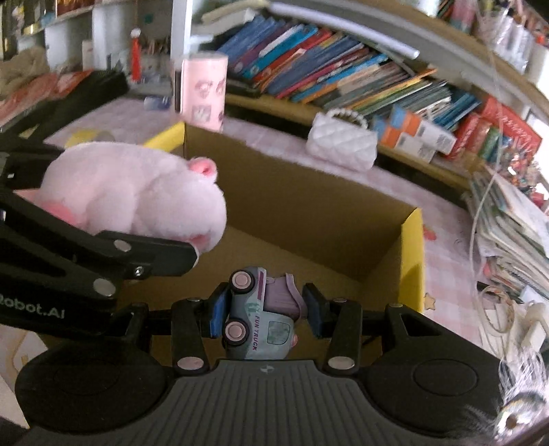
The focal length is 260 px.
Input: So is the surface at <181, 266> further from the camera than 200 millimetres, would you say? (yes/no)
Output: no
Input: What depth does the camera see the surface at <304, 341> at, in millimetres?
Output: 222 millimetres
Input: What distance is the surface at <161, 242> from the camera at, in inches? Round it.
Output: 4 inches
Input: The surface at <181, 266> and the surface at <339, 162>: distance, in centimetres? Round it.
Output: 38 centimetres
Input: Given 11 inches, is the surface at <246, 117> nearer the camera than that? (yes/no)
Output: no
